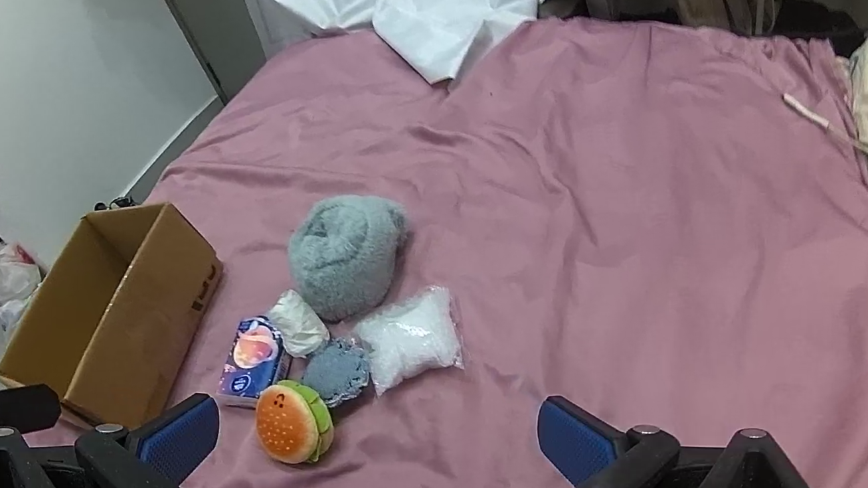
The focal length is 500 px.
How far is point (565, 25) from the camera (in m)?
0.51
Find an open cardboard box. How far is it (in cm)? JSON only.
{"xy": [122, 306], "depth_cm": 34.6}
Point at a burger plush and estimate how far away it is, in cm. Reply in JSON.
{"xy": [294, 423], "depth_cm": 27.9}
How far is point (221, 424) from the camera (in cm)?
35.0
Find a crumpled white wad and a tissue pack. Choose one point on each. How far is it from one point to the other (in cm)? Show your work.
Crumpled white wad: at (301, 324), depth ≈ 33.1 cm
Tissue pack: at (254, 353), depth ≈ 35.7 cm
Gap across the image ≈ 4.6 cm
Depth gap = 35.7 - 33.1 = 2.6 cm
Total distance = sqrt(gap across the image^2 + depth gap^2) = sqrt(4.6^2 + 2.6^2) = 5.3 cm
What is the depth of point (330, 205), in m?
0.37
